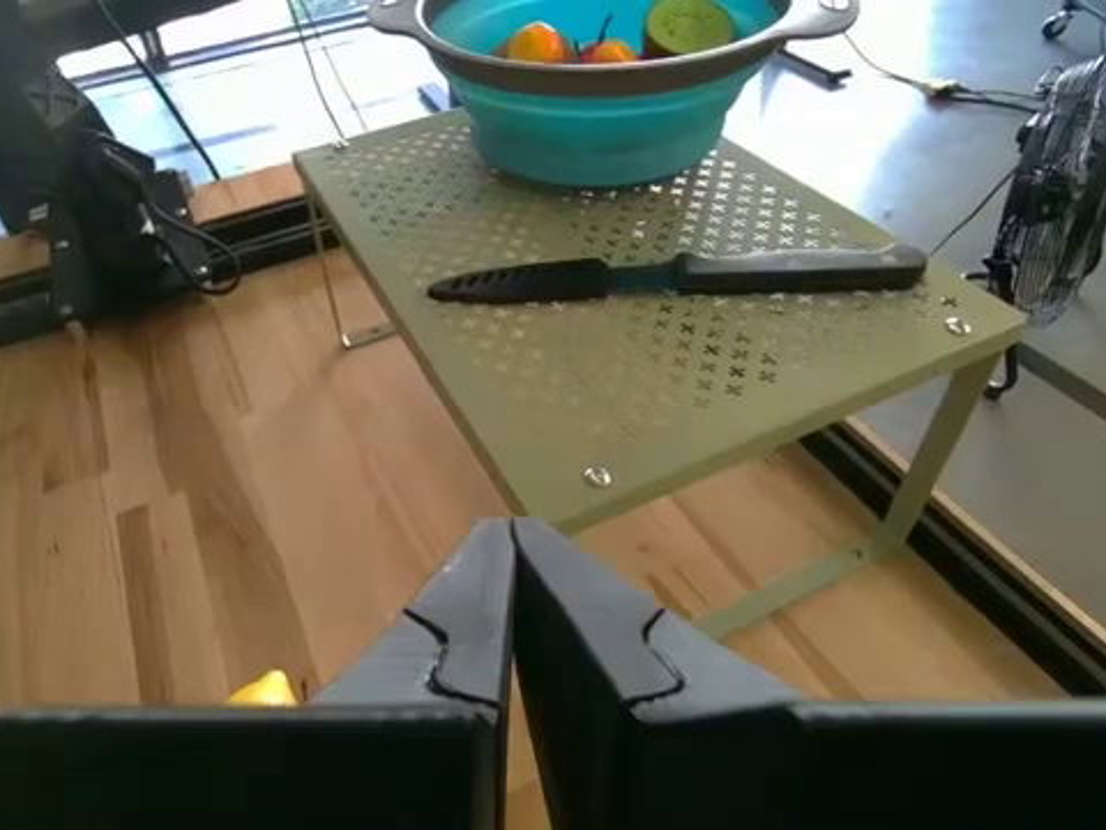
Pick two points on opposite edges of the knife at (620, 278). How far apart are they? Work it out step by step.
Real span ≈ 21.5 cm
Opposite edges: (429, 287), (924, 266)
Apparent span = √((924 - 429)² + (287 - 266)²) = 495 px
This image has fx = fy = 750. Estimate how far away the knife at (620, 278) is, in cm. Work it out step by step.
Distance = focal length · real span / apparent span = 750 · 21.5 / 495 = 32.6 cm
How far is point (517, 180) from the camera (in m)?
0.414
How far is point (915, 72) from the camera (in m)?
2.775
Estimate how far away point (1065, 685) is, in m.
0.346
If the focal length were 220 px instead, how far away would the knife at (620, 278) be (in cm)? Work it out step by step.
Distance = focal length · real span / apparent span = 220 · 21.5 / 495 = 9.6 cm
